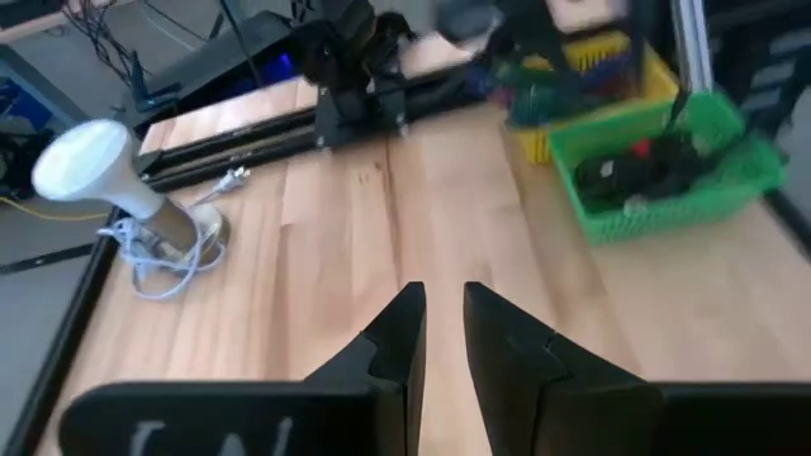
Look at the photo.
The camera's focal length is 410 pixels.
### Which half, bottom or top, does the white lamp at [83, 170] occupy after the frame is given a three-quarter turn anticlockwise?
top

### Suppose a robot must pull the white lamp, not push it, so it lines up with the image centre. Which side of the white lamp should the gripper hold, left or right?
right

